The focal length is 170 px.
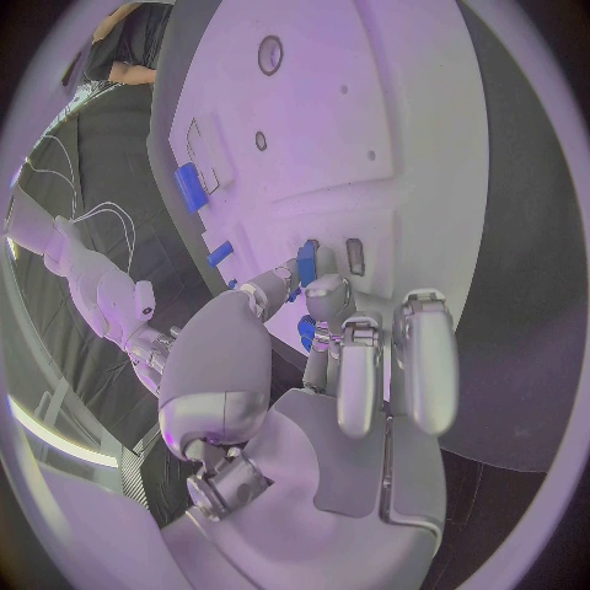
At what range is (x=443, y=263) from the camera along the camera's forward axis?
0.07 m

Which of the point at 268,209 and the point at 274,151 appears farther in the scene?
the point at 268,209

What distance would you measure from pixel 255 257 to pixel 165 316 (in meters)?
1.04

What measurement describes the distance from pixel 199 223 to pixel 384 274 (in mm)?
372

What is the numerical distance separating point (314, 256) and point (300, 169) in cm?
5.0

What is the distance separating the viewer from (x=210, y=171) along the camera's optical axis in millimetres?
142

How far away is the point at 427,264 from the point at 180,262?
46.61 inches

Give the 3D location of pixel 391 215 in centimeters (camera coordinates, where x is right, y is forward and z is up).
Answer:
(5.3, 8.0, 3.7)

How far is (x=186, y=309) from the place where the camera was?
39.25 inches

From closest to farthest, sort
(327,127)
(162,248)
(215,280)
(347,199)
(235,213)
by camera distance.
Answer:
(327,127) → (347,199) → (235,213) → (215,280) → (162,248)

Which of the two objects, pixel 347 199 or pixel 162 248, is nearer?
pixel 347 199

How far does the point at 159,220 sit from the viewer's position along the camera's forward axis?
28.55 inches

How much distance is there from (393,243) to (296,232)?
0.253ft

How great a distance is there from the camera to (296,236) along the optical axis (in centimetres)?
13.7

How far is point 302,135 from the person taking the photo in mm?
83

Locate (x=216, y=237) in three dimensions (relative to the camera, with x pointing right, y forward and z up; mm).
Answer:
(-133, 247, 80)

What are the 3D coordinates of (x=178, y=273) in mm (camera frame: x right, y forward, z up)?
(-770, 908, 129)

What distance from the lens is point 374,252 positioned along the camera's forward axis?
98 mm

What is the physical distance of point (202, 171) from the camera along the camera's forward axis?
0.522 ft

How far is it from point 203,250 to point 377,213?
1.468 feet

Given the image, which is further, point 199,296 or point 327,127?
point 199,296

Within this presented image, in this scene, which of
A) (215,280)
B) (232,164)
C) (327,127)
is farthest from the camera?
(215,280)

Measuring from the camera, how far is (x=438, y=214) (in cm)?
6.5
